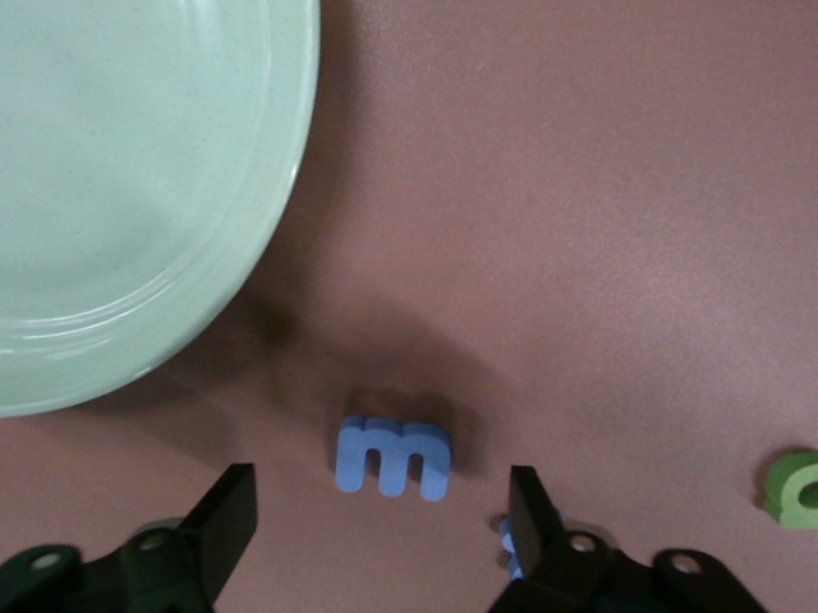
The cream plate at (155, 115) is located 13 centimetres from the end effector's fingertips.
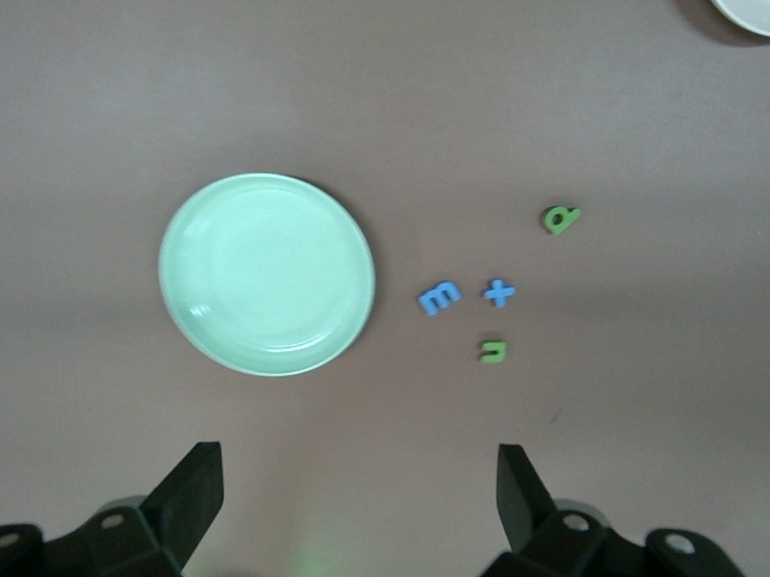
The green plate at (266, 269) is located 33 centimetres from the end effector's fingertips.
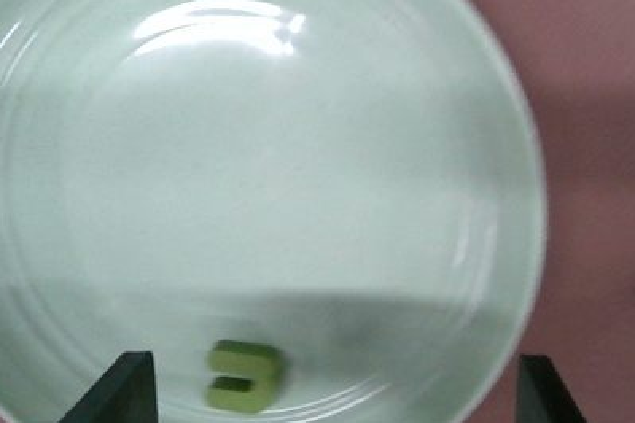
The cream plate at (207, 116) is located 10 centimetres from the end effector's fingertips.
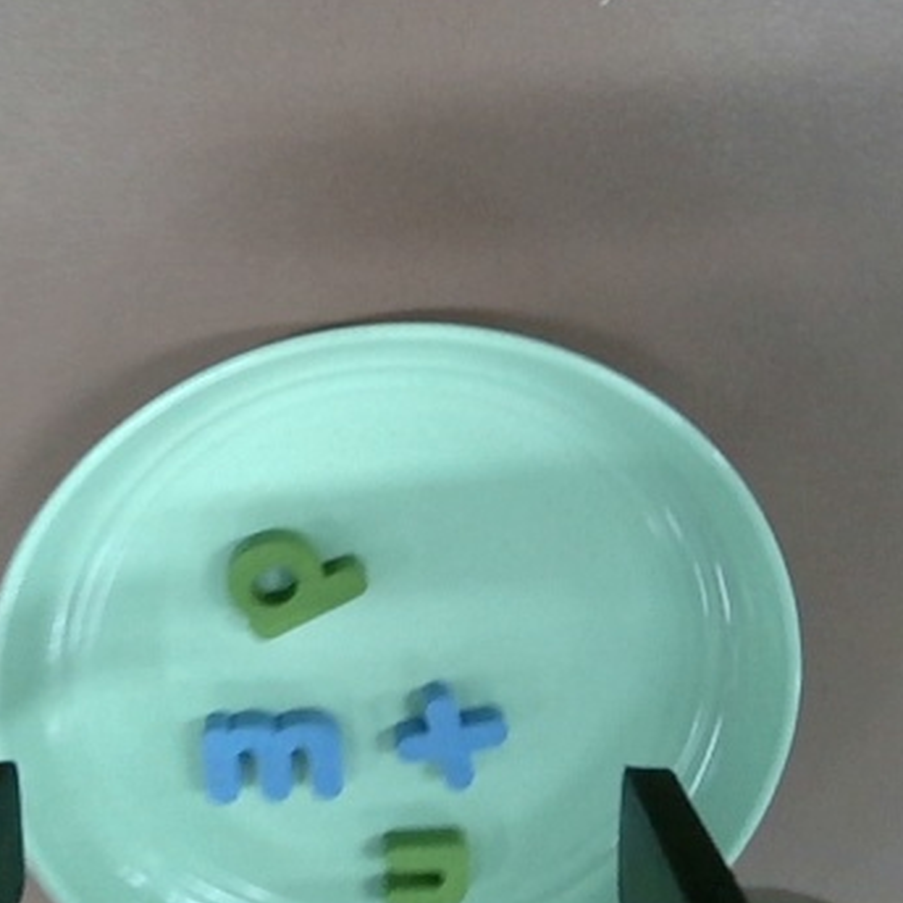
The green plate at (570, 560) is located 12 centimetres from the end effector's fingertips.
